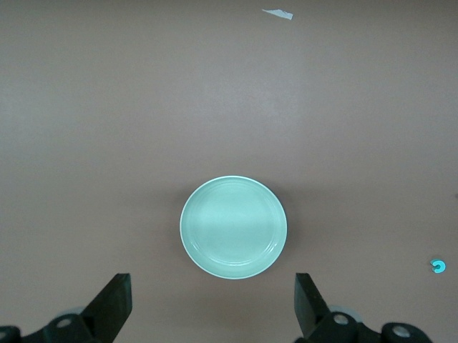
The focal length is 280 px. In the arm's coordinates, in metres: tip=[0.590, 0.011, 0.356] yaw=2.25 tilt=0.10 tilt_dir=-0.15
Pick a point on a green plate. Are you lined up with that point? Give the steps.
Green plate: at (232, 223)
Going straight down, the gripper lands at: (238, 180)
Offset right in the image: about -0.012 m
Offset up in the image: about -0.085 m
Image right, in the arm's axes = (cos(yaw), sin(yaw)) = (cos(2.25), sin(2.25)) = (-0.628, 0.778)
Image up, in the arm's axes = (-sin(yaw), cos(yaw)) = (-0.778, -0.628)
Move = offset right * image right + offset up * image up = -0.012 * (-0.628, 0.778) + (-0.085) * (-0.778, -0.628) = (0.074, 0.044) m
Target = tip + move = (0.590, 0.011) + (0.074, 0.044) = (0.664, 0.055) m
Distance to move = sqrt(0.074^2 + 0.044^2) = 0.086 m
Lined up (within 0.02 m)? 0.086 >= 0.02, so no
